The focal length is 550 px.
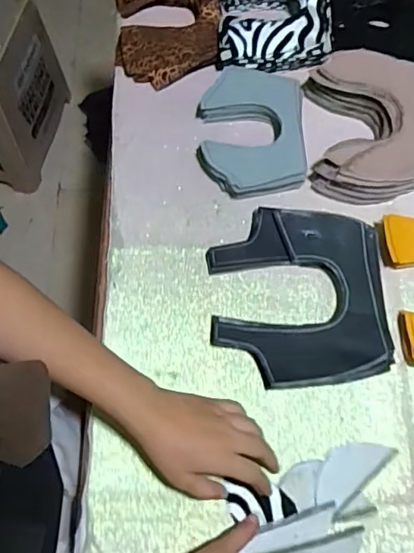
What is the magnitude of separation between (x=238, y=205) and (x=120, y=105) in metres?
0.196

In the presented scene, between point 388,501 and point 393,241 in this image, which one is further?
point 393,241

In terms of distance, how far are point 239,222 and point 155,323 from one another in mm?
151

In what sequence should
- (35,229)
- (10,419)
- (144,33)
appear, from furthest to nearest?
(35,229)
(144,33)
(10,419)

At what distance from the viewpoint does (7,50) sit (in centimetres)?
106.8

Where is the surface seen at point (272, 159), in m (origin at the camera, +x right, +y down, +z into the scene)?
(0.074, -0.132, 0.616)

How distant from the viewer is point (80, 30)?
1.612 meters

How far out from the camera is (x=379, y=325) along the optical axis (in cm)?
58.2

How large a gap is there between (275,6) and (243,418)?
0.530 m

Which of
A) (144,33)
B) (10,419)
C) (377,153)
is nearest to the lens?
(10,419)

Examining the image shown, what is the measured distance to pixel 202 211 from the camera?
0.633 metres

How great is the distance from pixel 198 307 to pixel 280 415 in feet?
0.452

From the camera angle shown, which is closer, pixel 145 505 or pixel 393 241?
pixel 145 505

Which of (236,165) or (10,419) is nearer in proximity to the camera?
(10,419)

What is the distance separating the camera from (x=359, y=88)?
63.5 cm

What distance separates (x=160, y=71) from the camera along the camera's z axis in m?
0.663

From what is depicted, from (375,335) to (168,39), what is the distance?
428mm

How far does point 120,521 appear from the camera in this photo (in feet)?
1.743

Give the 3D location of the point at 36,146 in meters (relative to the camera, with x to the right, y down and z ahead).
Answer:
(-0.412, -0.315, 1.286)

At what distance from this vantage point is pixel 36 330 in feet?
1.416

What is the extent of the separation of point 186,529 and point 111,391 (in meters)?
0.167

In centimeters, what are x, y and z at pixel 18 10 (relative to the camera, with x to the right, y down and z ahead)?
(-38.6, -54.4, 106.4)

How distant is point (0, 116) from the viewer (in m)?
1.112
